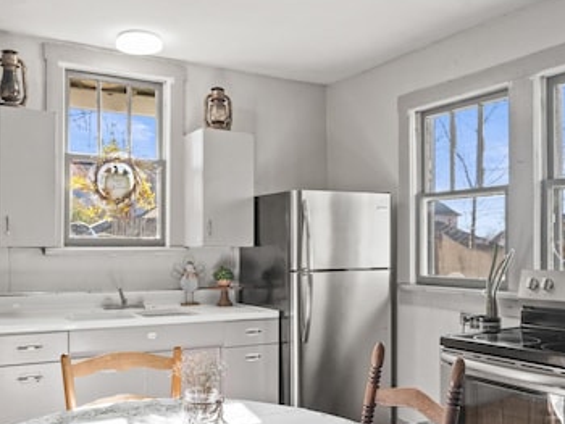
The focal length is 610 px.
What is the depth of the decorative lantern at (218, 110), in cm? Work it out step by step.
Edges: (218, 86), (218, 129)
Real size ≈ 30.6 cm
Size in pixels = 129 - 86 = 43 px
Depth = focal length × real size / size in pixels = 610 × 30.6 / 43 = 434.1 cm
